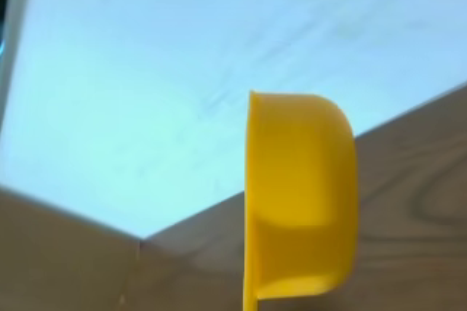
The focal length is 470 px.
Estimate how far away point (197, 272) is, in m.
0.766
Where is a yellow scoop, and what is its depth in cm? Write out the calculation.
Pixel: (300, 179)
Opposite edges: (245, 227), (355, 229)
Size in the image = √((355 − 245)² + (229 − 227)²) = 110 px
Physical size ≈ 2.9 cm
Depth = focal length × physical size ÷ size in the image = 470 × 2.9 ÷ 110 = 12.4 cm
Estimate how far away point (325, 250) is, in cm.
12.1
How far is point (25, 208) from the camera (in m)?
1.013
